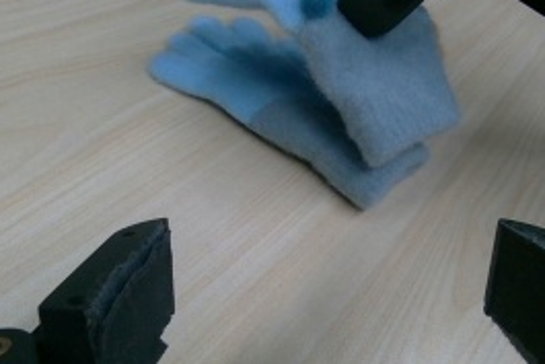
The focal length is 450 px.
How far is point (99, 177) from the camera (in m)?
0.17
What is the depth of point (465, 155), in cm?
24.5
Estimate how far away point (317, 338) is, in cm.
15.6
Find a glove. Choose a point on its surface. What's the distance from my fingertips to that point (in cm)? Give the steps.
Where the fingertips would meet: pixel (330, 247), depth ≈ 11.4 cm
Glove: pixel (233, 66), depth ≈ 21.3 cm
Ahead = object depth - fingertip depth = 21.3 - 11.4 = 9.9 cm
Right of the fingertips ≈ -3.8 cm
Down from the fingertips ≈ -8.0 cm
Straight-line distance = √(ahead² + right² + down²) = √(9.9² + (-3.8)² + (-8.0)²) = 13.3 cm
